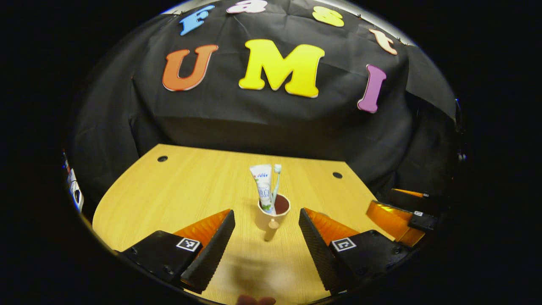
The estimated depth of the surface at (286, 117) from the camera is 566 millimetres.
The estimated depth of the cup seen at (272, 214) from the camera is 235 millimetres.
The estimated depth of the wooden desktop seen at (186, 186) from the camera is 368 millimetres.
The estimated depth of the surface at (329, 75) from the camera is 463 millimetres.
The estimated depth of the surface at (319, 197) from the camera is 411 millimetres.
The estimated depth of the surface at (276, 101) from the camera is 528 millimetres.
